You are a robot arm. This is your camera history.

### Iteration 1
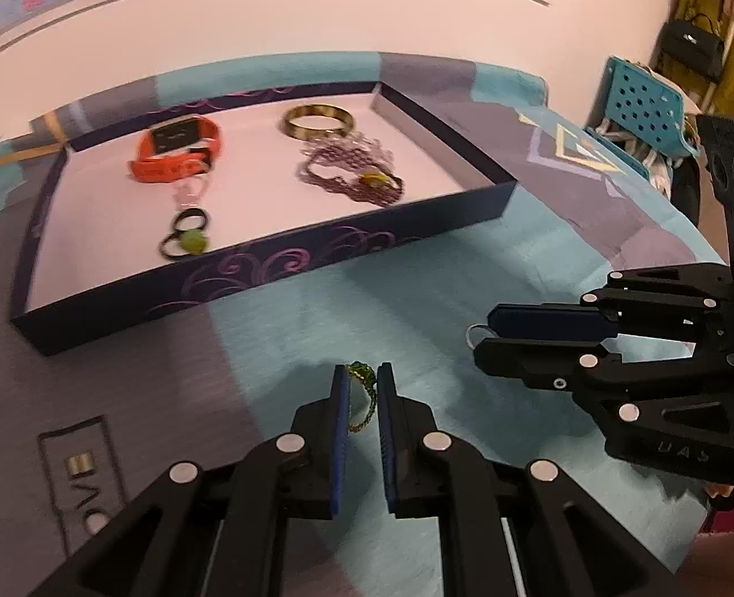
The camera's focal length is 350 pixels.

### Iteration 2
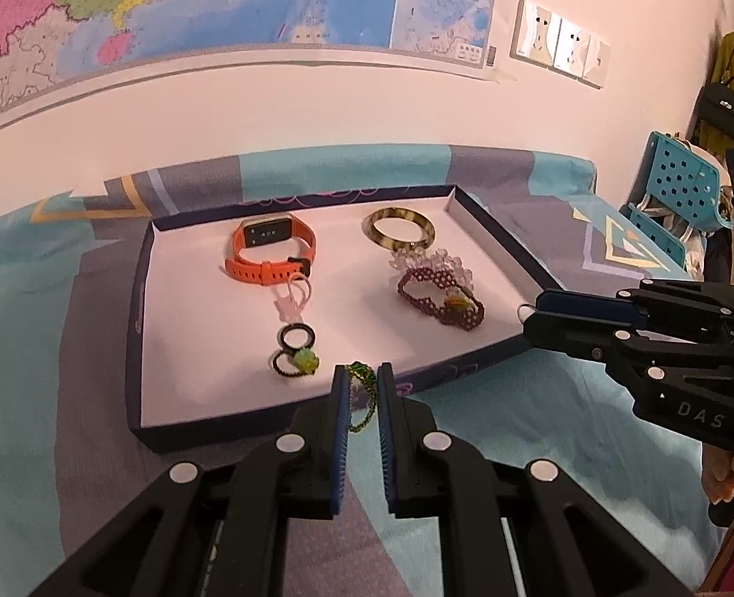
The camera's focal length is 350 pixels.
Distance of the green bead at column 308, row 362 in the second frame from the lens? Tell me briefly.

Depth: 7.8 in.

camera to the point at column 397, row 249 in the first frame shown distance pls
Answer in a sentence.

The point at column 397, row 249 in the first frame shown sits about 7.6 in away.


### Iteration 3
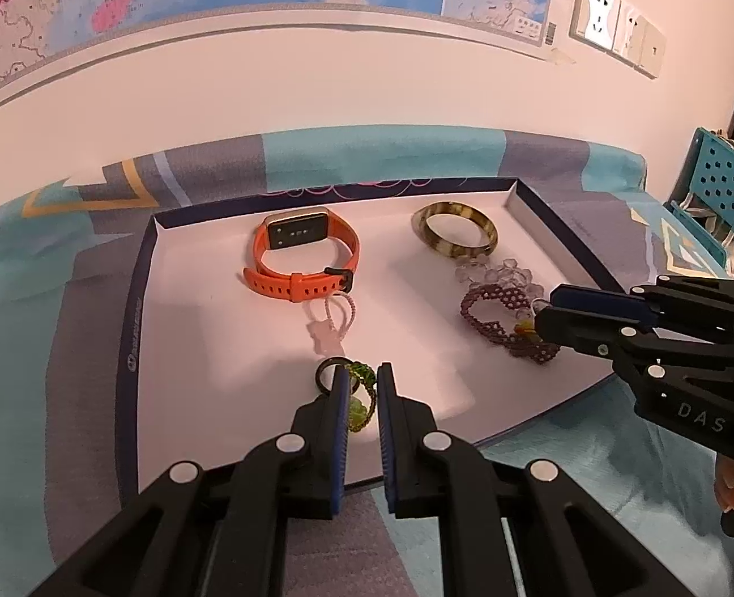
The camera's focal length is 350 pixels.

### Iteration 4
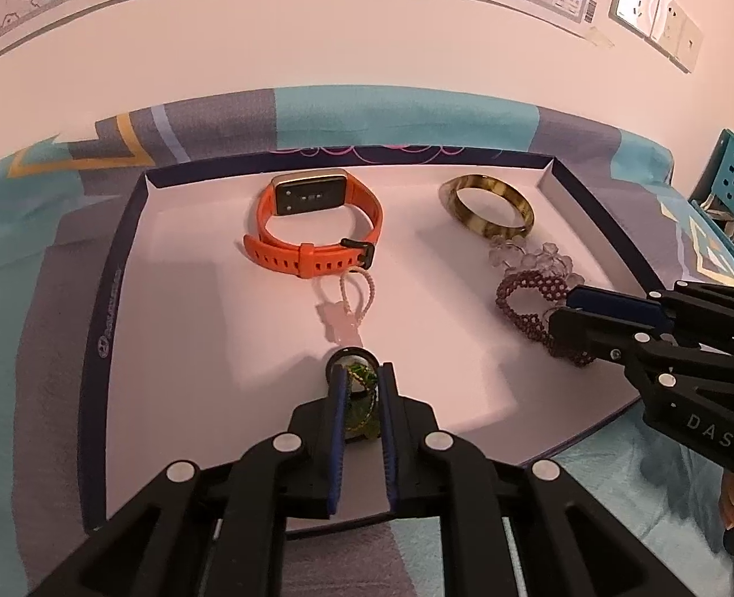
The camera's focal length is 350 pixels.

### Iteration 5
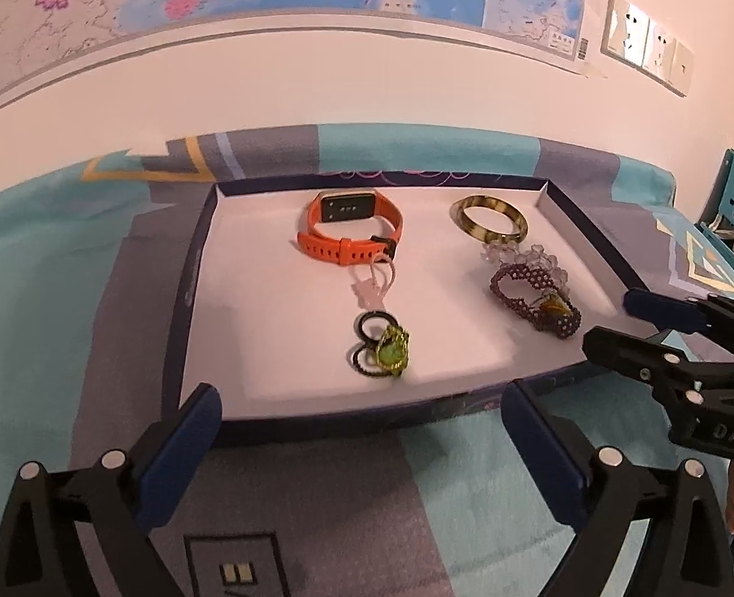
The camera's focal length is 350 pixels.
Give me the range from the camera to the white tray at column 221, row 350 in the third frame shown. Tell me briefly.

6.8 in from the camera.

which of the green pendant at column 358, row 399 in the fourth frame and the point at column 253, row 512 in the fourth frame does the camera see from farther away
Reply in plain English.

the green pendant at column 358, row 399 in the fourth frame

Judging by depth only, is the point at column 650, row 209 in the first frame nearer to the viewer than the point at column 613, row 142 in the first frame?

Yes

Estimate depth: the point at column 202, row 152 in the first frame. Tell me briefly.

About 7.8 in from the camera.

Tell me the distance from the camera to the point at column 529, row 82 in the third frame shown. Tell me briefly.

12.0 in or so.

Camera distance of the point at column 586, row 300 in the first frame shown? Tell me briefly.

5.2 in, roughly.

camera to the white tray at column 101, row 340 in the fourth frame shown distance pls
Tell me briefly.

Estimated at 4.2 in.

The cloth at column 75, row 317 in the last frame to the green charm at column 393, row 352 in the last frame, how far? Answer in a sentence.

It's about 8.2 in.

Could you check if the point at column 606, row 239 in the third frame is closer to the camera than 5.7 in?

No

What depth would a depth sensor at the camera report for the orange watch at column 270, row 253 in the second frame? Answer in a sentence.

It's 10.8 in away.

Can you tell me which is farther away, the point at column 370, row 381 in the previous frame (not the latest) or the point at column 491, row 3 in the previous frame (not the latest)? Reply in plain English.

Farther: the point at column 491, row 3 in the previous frame (not the latest)

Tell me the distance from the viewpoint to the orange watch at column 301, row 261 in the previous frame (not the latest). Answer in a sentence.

It's about 6.2 in away.

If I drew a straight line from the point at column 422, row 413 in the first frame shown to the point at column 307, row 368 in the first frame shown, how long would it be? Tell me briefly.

Close to 2.5 in.

